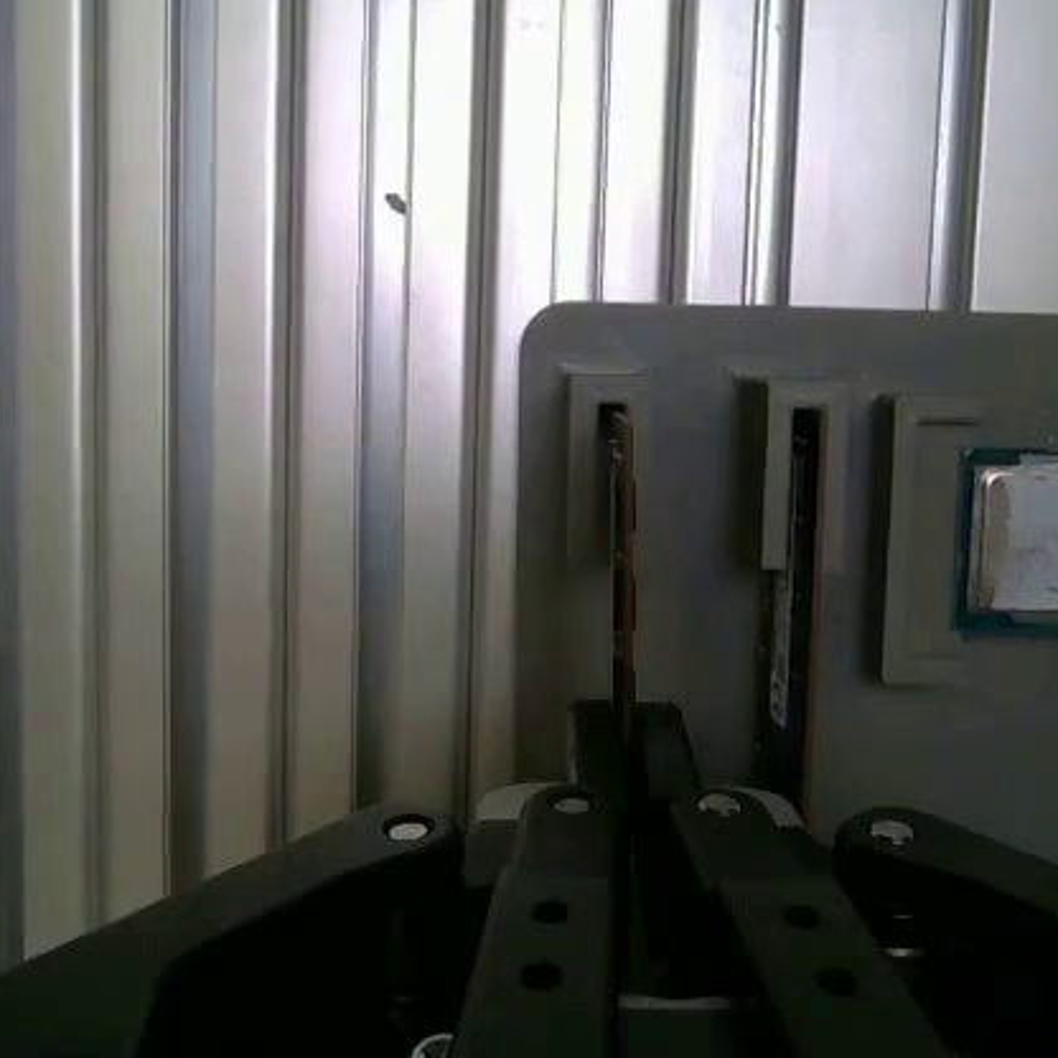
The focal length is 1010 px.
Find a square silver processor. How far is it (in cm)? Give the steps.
Pixel: (1051, 512)
Edges: (1044, 619), (1054, 459)
Size in the image = sqrt((1054 - 1044)^2 + (619 - 459)^2) = 160 px
Physical size ≈ 3.2 cm
Distance = focal length * physical size / size in the image = 1010 * 3.2 / 160 = 20.2 cm
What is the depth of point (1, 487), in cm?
20.8
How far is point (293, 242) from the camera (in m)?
0.21
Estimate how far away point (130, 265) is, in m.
0.20
